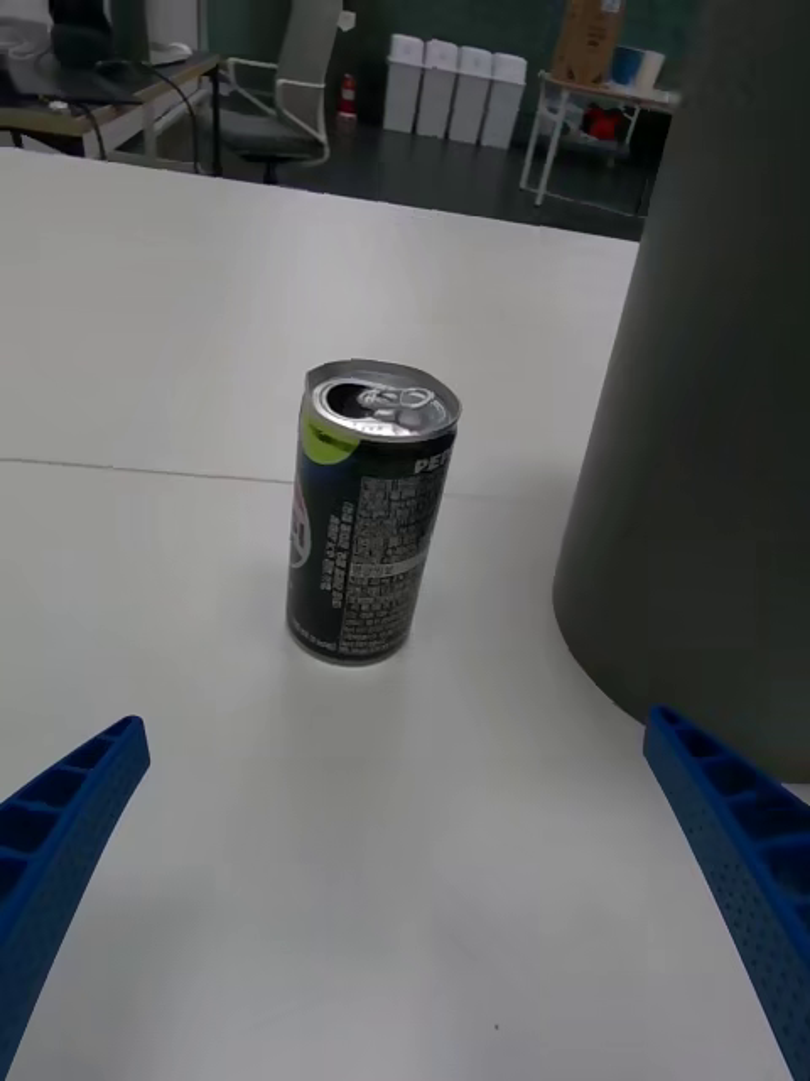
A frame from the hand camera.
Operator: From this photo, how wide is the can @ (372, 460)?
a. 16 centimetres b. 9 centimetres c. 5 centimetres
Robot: c. 5 centimetres
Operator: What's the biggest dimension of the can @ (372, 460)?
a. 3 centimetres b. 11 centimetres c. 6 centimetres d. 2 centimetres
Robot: b. 11 centimetres
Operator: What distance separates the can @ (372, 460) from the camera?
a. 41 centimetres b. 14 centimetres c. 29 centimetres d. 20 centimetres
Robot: d. 20 centimetres
